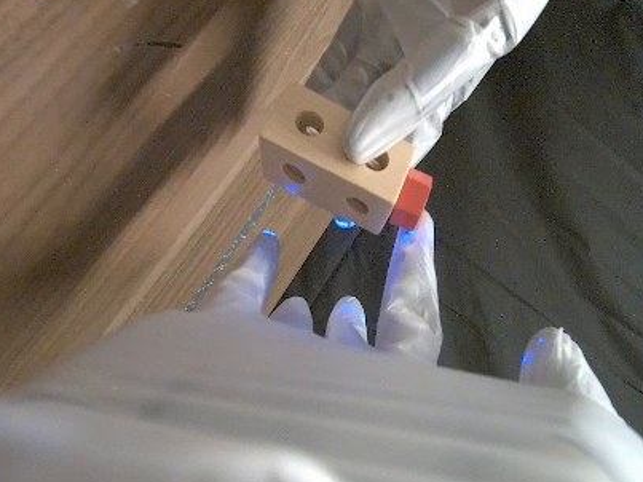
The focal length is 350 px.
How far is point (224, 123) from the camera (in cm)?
25.0
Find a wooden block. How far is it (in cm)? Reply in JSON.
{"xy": [355, 189], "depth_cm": 13.2}
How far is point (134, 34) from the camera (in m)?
0.16
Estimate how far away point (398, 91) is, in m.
0.15
